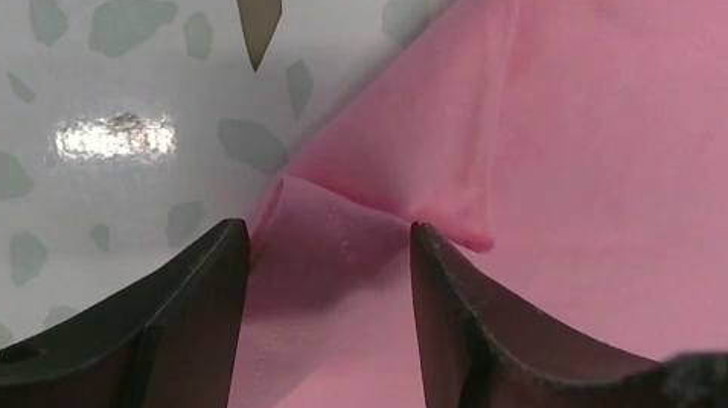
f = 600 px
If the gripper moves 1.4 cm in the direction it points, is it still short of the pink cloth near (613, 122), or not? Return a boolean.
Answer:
True
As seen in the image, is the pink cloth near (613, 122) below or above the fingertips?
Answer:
Above
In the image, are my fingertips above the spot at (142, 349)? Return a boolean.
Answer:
True
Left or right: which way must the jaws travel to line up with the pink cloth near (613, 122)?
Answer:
right
